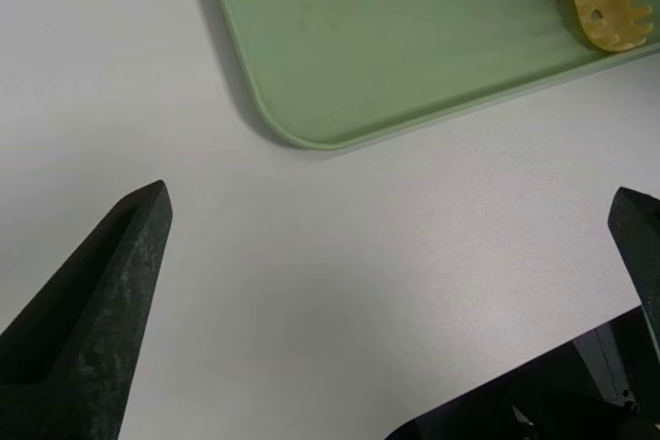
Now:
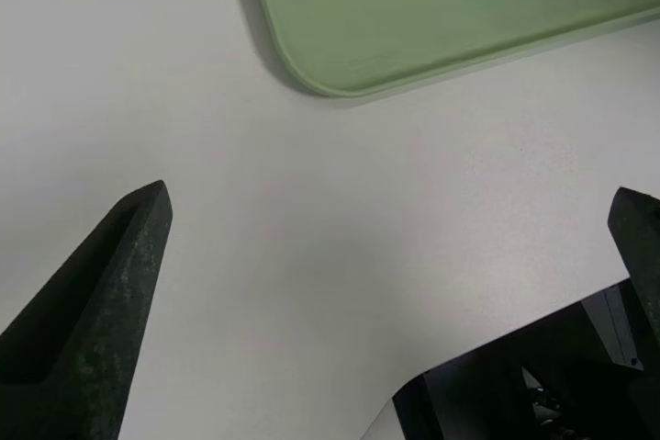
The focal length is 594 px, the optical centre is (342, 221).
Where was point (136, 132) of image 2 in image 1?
[114, 191]
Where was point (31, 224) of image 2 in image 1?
[8, 287]
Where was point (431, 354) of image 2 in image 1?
[418, 400]
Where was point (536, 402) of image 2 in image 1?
[527, 437]
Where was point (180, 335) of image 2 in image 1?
[161, 394]
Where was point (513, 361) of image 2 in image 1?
[503, 401]
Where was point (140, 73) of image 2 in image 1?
[118, 132]
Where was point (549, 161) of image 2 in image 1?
[532, 205]
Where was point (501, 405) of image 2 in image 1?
out of view
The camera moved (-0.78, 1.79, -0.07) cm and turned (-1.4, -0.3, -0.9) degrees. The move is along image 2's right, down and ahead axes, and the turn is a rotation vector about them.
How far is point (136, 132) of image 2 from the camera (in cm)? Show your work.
Match in image 1: (114, 191)
Lens distortion: small
Without the rotation = (114, 191) rotated by (1.4, 0.3, 0.9) degrees = (118, 173)
Shift in y = 173 - 132 = 41 px
Pixels from centre = 173 - 221 = -48 px
Depth = (focal length * move down - pixels from centre * move ahead) / shift = (594 * 1.79 - (-48) * (-0.07)) / 41 = (1063.26 - 3.36) / 41 = 1059.9 / 41 = 25.9 cm
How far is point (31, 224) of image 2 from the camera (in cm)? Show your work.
Match in image 1: (8, 287)
Lens distortion: small
Without the rotation = (8, 287) rotated by (1.4, 0.3, 0.9) degrees = (12, 267)
Shift in y = 267 - 224 = 43 px
Pixels from centre = 267 - 221 = 46 px
Depth = (focal length * move down - pixels from centre * move ahead) / shift = (594 * 1.79 - 46 * (-0.07)) / 43 = (1063.26 - (-3.22)) / 43 = 1066.48 / 43 = 24.8 cm
